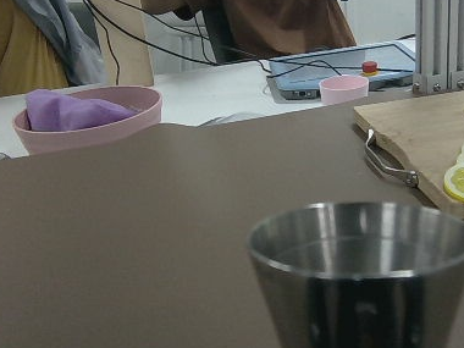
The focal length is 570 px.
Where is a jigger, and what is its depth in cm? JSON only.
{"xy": [362, 280], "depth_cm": 12.3}
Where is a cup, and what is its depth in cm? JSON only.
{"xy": [337, 88], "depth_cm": 88.7}
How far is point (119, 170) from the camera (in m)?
0.565
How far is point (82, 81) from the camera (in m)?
1.528
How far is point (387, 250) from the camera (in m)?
0.152
